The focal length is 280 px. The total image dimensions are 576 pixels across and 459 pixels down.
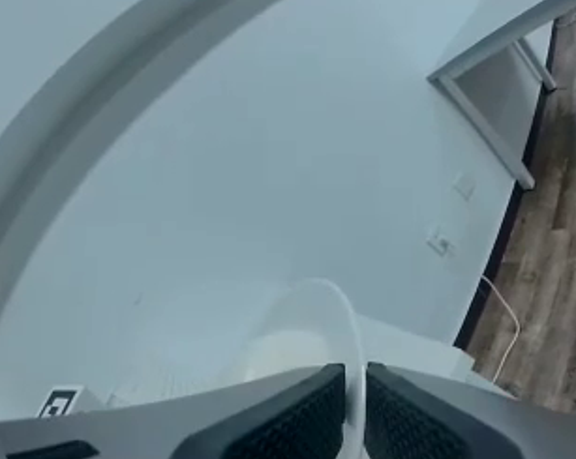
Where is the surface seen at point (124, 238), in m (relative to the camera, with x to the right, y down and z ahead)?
(-0.398, 0.024, 0.678)

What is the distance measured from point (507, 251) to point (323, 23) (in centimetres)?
114.0

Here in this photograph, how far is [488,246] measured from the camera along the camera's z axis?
0.958 metres

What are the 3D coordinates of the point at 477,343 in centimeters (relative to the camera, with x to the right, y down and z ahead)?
(65.6, 42.5, 82.7)

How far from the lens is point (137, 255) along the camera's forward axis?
0.683 meters

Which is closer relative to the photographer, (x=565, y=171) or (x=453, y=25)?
(x=565, y=171)

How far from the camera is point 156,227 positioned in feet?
2.292

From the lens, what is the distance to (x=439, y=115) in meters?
0.953

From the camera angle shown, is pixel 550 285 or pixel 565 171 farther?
pixel 565 171

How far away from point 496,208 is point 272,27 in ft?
3.674

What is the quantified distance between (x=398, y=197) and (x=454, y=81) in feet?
2.111

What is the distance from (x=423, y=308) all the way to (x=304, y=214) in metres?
0.509

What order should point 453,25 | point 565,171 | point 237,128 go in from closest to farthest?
point 237,128
point 565,171
point 453,25

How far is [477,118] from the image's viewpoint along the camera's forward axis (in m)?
0.958

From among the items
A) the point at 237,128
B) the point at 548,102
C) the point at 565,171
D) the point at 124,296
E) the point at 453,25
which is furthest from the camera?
the point at 548,102

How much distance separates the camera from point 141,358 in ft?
2.179

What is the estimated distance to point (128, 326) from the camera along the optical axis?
0.664 metres

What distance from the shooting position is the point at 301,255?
0.782 metres

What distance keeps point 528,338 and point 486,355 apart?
15.6cm

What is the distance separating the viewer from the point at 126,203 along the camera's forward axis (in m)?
0.683

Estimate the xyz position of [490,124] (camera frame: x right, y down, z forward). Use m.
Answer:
(0.912, -0.495, 1.036)

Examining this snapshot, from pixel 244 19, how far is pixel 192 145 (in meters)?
0.443

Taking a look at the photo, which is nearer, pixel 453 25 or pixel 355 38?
pixel 355 38
